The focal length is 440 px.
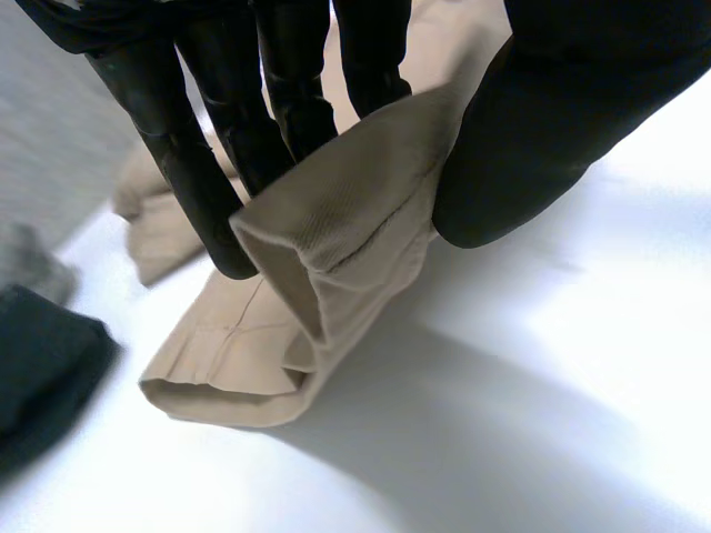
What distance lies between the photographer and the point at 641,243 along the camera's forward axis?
0.196 m

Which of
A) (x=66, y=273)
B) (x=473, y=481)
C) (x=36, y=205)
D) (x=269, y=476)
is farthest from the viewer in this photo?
(x=36, y=205)

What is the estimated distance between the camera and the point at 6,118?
571mm

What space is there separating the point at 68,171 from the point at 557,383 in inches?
27.64

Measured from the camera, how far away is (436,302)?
22.5 centimetres

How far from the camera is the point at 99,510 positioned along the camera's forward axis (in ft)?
0.809

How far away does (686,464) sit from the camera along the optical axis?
0.143m

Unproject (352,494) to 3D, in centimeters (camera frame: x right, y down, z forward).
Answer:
(-0.2, 9.5, 18.4)

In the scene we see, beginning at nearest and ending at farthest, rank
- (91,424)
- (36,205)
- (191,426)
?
(191,426) < (91,424) < (36,205)

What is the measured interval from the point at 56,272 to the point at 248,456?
1.300 feet

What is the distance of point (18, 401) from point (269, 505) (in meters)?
0.193

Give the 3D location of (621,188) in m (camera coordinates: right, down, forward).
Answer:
(0.134, -0.042, 0.219)

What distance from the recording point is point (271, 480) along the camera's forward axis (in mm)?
207

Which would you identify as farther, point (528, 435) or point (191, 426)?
point (191, 426)

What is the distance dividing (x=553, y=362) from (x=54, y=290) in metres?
0.484

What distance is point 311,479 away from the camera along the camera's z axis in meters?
0.197

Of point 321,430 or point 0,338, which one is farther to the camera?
point 0,338

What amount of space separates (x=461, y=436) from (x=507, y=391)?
27 millimetres

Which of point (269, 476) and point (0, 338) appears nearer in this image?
point (269, 476)

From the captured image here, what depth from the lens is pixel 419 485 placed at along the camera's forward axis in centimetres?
17.4

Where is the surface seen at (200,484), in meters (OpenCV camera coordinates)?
(-0.081, 0.112, 0.225)

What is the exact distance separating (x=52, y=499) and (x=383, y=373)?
231 millimetres

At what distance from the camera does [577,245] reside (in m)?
0.210
